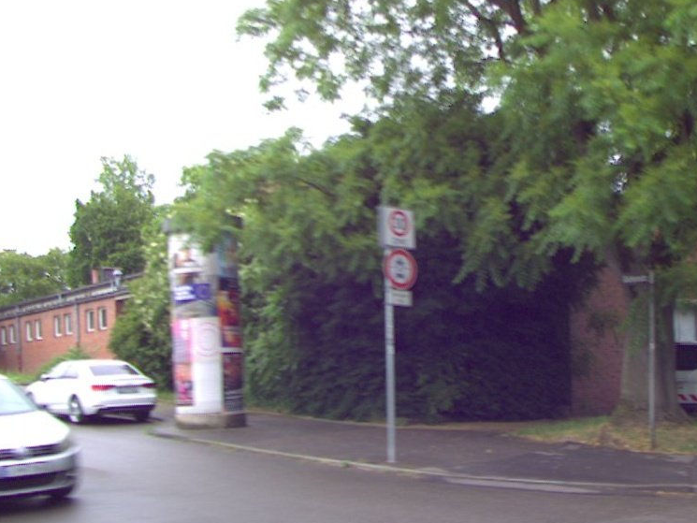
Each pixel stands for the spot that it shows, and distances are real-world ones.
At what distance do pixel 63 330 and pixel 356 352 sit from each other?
31.8 m

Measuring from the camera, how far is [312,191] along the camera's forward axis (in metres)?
16.9

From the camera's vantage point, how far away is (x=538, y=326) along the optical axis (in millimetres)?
21475

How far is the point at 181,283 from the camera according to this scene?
18.8 metres

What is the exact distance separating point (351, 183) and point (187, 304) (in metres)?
4.26

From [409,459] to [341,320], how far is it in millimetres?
6929

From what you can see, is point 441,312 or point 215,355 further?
point 441,312

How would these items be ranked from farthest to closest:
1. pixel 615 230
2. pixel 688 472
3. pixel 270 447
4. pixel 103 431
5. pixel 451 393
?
pixel 451 393, pixel 103 431, pixel 270 447, pixel 615 230, pixel 688 472

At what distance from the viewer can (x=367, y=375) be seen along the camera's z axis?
20194mm

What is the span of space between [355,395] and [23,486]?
37.1ft

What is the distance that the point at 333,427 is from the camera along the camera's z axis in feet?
58.1

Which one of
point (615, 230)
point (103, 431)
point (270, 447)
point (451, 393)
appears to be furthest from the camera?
point (451, 393)

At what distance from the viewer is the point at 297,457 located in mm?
14034

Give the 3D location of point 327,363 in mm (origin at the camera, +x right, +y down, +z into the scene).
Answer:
(-458, 2201, 20652)

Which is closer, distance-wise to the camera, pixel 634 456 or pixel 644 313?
pixel 634 456

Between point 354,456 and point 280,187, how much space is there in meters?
5.38

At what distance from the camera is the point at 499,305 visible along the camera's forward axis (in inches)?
835

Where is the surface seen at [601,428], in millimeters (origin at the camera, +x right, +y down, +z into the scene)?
(4298, 2719, 15569)

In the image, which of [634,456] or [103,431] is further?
[103,431]

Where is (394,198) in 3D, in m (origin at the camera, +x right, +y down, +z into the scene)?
(0.83, -1.07, 17.02)

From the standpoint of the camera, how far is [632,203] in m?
12.6

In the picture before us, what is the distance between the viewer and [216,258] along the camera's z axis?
18735 millimetres

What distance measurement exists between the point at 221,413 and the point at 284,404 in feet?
13.9
